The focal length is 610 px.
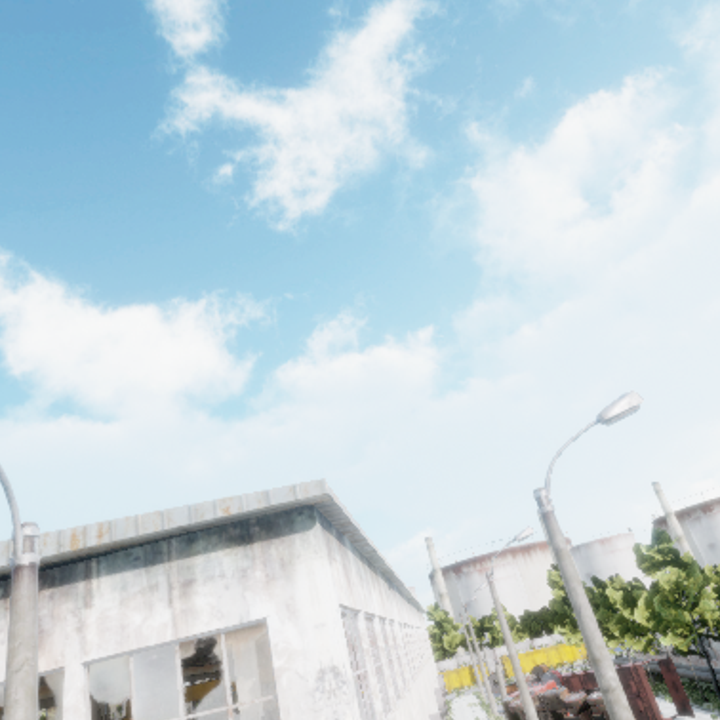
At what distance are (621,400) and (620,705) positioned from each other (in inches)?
200

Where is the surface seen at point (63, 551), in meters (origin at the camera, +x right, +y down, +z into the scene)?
(-5.98, 3.92, 12.22)

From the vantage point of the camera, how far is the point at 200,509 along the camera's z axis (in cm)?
1223

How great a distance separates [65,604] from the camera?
12.4 m

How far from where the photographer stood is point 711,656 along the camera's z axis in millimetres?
49375

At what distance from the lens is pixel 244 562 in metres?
12.3

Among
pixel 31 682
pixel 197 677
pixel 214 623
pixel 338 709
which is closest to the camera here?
pixel 31 682

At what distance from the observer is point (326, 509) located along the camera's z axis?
43.9 ft

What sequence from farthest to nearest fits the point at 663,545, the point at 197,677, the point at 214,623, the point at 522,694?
the point at 197,677, the point at 663,545, the point at 522,694, the point at 214,623

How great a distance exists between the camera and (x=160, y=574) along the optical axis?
40.8ft

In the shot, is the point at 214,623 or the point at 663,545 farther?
the point at 663,545

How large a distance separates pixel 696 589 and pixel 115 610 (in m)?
37.0

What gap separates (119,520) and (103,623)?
1994 millimetres

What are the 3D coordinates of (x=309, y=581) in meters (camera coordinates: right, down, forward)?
(-1.02, 4.39, 12.05)

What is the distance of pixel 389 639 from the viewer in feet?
76.4

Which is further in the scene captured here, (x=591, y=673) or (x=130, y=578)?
(x=591, y=673)

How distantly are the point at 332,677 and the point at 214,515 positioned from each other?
3673 mm

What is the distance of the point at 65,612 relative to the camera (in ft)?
40.5

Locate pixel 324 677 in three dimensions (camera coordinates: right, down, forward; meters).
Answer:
(-0.68, 5.83, 11.36)

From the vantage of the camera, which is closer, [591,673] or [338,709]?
[338,709]

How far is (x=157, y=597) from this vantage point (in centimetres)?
1227

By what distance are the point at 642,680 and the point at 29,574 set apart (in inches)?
1597

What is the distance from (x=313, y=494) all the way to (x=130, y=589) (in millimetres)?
4234
